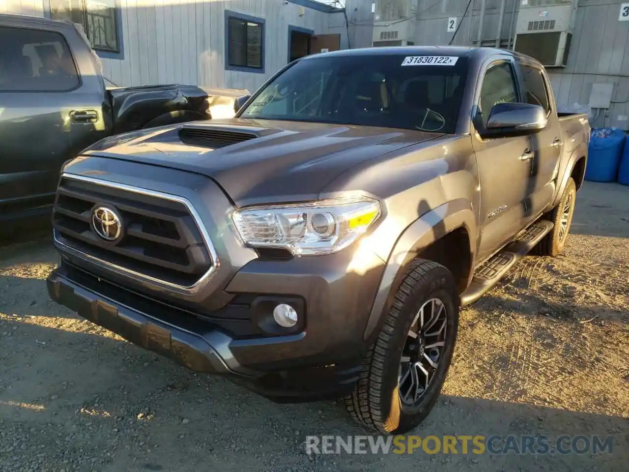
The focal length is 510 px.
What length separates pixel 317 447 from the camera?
92.9 inches

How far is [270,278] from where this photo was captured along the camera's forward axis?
1.83m

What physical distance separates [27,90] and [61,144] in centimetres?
50

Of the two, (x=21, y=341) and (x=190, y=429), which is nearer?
(x=190, y=429)

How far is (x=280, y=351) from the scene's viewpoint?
6.15 ft

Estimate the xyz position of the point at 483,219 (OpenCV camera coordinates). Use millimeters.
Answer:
(964, -94, 2885)

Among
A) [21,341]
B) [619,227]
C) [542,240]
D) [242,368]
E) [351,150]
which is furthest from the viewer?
[619,227]

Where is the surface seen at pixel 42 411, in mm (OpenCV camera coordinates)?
(-1347, 868, 2502)

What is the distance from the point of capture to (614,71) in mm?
10789

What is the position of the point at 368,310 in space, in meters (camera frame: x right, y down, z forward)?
(0.21, 0.28, 1.93)

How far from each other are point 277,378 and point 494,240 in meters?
1.91

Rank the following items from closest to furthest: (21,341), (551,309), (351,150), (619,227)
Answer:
(351,150)
(21,341)
(551,309)
(619,227)

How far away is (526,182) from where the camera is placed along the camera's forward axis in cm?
359

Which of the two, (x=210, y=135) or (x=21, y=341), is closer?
(x=210, y=135)

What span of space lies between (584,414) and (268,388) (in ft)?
5.79

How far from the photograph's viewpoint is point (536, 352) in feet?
10.7

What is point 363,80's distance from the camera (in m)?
3.27

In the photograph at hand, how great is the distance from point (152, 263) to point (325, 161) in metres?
0.83

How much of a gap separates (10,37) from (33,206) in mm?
1442

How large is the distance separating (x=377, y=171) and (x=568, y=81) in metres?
11.3

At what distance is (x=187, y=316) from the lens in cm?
205

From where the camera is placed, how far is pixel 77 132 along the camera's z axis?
457cm

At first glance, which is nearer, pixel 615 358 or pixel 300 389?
pixel 300 389
